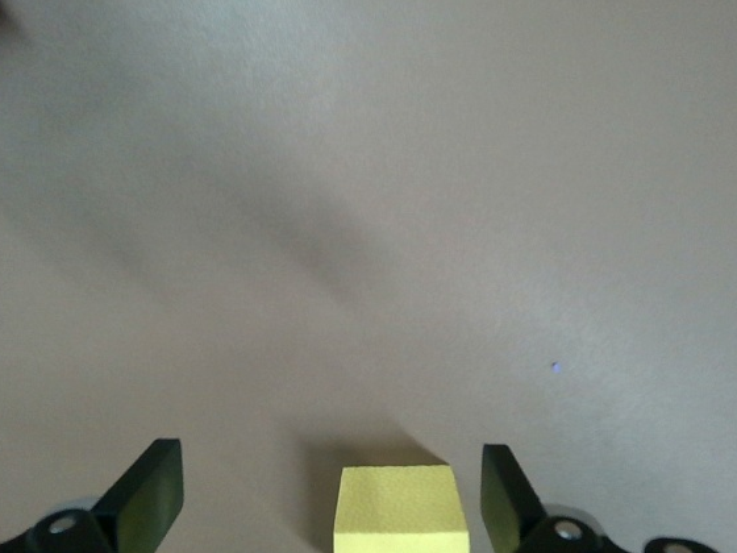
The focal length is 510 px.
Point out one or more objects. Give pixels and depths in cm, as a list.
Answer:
- yellow block (402, 523): 22.8 cm

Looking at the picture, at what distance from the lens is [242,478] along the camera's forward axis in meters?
0.283

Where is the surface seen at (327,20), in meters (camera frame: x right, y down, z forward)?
(-0.020, -0.126, 0.249)

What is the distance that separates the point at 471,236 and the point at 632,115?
9.8 centimetres

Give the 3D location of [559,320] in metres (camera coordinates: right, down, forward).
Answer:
(0.099, 0.023, 0.265)

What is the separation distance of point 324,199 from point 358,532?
0.157 metres

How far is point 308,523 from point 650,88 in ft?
0.951

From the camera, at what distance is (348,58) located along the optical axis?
251 mm

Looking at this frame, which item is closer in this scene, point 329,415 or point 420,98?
point 420,98

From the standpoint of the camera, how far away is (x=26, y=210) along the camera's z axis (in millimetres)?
266

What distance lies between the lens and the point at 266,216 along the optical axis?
0.862 ft

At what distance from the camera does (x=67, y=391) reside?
10.98 inches

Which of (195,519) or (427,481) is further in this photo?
(195,519)

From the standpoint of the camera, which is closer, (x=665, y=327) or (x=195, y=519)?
(x=665, y=327)

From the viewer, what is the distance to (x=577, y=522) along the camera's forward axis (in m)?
0.106

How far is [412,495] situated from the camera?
0.819ft

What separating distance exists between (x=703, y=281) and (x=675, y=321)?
2.5 centimetres

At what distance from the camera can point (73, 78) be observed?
0.841 ft
